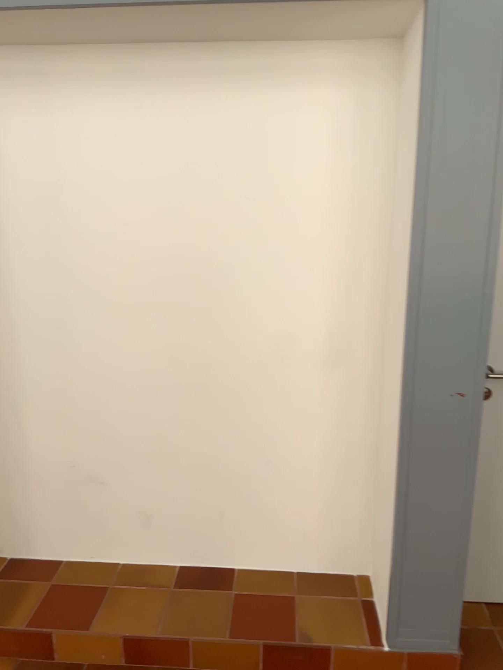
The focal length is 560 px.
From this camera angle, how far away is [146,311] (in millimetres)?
2135

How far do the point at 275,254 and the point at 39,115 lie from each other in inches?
38.8

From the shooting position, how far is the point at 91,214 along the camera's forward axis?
2.06 metres

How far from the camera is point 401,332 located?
178 cm

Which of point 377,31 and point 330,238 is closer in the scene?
point 377,31

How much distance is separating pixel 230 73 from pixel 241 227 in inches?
20.9

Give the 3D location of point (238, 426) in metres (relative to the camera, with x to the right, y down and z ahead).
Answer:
(-0.05, 0.40, 2.22)

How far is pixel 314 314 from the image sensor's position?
2.10 meters

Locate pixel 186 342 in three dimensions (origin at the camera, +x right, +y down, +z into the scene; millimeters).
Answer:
(-250, 59, 2154)

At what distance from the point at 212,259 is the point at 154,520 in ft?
3.70

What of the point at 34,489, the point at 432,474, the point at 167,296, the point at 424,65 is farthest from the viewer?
the point at 34,489

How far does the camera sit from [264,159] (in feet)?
6.52

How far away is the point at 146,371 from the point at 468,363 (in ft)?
3.89

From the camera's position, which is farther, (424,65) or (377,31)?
(377,31)

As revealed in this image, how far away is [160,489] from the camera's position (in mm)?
2299

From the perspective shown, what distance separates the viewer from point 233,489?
2279 mm

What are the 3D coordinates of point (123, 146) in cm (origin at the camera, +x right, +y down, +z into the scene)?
(-46, -65, 200)

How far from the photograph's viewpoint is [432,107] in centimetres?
155

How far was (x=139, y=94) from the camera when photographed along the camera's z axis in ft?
6.43

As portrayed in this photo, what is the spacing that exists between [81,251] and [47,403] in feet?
2.09

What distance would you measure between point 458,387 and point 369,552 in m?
0.93

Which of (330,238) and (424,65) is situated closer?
(424,65)

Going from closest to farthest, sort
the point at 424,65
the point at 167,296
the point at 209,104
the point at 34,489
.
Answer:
the point at 424,65
the point at 209,104
the point at 167,296
the point at 34,489
